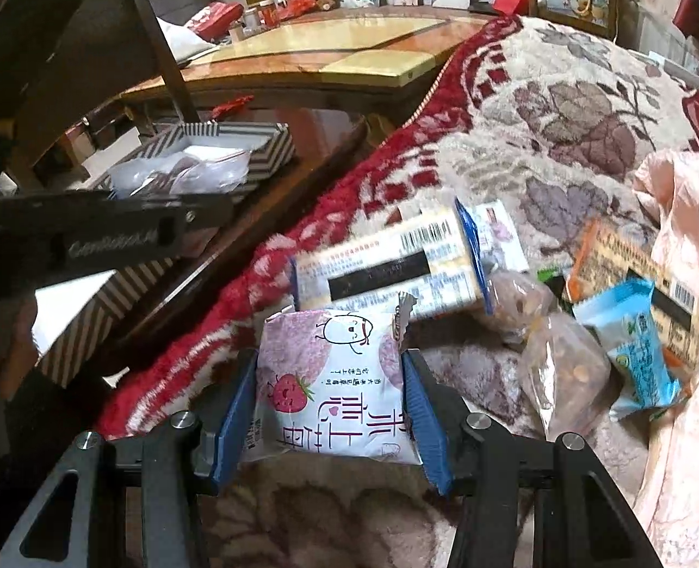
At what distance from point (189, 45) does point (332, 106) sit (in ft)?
3.434

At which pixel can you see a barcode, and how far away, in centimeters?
[426, 236], 17.8 centimeters

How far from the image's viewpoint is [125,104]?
1124 mm

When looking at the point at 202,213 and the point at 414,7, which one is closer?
the point at 202,213

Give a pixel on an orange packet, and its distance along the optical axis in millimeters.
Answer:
(616, 260), 155 millimeters

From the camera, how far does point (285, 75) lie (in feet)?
1.877

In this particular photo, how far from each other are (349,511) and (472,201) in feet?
0.809

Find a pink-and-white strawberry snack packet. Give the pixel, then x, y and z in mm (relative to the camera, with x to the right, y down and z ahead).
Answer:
(328, 390), at (-7, 35, 107)

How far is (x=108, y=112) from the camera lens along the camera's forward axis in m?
1.718

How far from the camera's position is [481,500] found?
0.170ft

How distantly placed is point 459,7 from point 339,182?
1764 millimetres

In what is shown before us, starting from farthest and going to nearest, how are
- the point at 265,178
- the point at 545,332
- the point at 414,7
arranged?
the point at 414,7
the point at 265,178
the point at 545,332

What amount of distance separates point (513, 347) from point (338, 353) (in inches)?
4.80

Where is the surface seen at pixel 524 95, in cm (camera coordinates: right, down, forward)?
(22.7, -23.6, 33.5)

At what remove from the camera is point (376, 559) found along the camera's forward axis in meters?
0.126

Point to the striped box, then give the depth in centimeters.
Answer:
(273, 146), 30.6 centimeters

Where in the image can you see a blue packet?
(643, 352)

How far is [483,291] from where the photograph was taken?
0.522 ft

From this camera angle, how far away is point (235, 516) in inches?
5.67

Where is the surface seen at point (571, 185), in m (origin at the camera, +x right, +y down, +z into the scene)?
(0.224, -0.096, 0.271)

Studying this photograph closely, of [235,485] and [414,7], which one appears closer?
[235,485]

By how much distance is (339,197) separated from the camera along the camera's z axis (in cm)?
31.3
